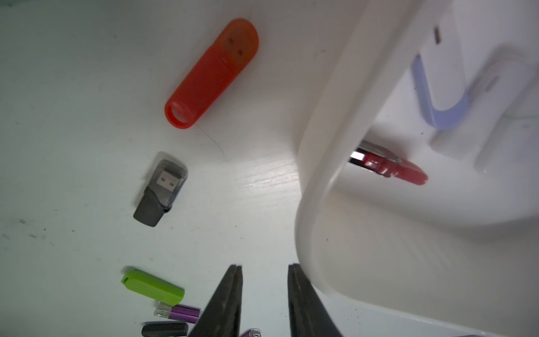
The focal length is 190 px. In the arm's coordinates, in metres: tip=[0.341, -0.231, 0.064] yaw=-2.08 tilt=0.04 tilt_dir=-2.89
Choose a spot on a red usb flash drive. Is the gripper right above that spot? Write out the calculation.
Red usb flash drive: pixel (225, 59)
Going straight down, the gripper lands at: (265, 201)
Gap right in the picture: about -0.019 m
Gap up in the picture: about 0.089 m
Picture right, in the arm's axes = (cos(yaw), sin(yaw)) = (cos(-2.08), sin(-2.08)) = (-0.487, -0.873)
Picture up, in the arm's axes = (-sin(yaw), cos(yaw)) = (0.873, -0.487)
Move = gap right * picture right + gap up * picture up = -0.019 * (-0.487, -0.873) + 0.089 * (0.873, -0.487) = (0.087, -0.027) m
Target = tip + move = (0.341, -0.231) + (0.087, -0.027) = (0.428, -0.258) m
Distance to move = sqrt(0.087^2 + (-0.027)^2) = 0.091 m
Lined up (within 0.02 m)? 0.091 >= 0.02, so no
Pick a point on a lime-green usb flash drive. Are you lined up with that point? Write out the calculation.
Lime-green usb flash drive: pixel (141, 282)
Going straight down, the gripper lands at: (265, 201)
Gap right in the picture: about -0.117 m
Gap up in the picture: about -0.082 m
Picture right, in the arm's axes = (cos(yaw), sin(yaw)) = (cos(-2.08), sin(-2.08)) = (-0.487, -0.873)
Picture up, in the arm's axes = (-sin(yaw), cos(yaw)) = (0.873, -0.487)
Move = gap right * picture right + gap up * picture up = -0.117 * (-0.487, -0.873) + (-0.082) * (0.873, -0.487) = (-0.015, 0.142) m
Target = tip + move = (0.341, -0.231) + (-0.015, 0.142) = (0.326, -0.089) m
Distance to move = sqrt((-0.015)^2 + 0.142^2) = 0.143 m
Lined up (within 0.02 m)? 0.143 >= 0.02, so no
